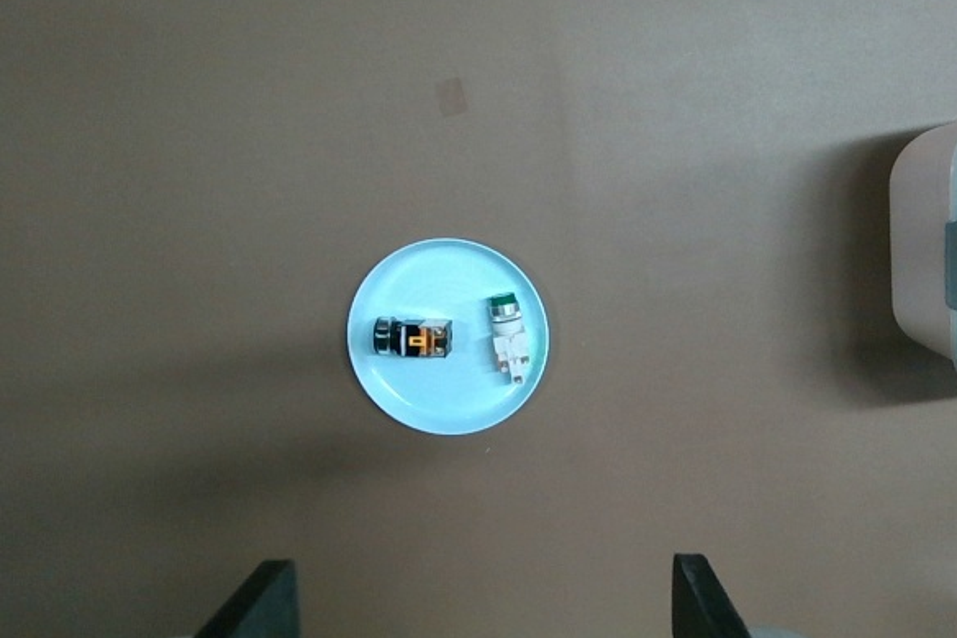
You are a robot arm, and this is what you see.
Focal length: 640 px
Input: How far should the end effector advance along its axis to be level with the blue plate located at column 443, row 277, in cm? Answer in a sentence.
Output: Measured along the approach axis, the fingertips are short of the blue plate located at column 443, row 277 by 43.0 cm.
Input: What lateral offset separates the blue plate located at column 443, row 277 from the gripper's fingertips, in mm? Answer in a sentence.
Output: The lateral move that lines the hand up with the blue plate located at column 443, row 277 is 70 mm left.
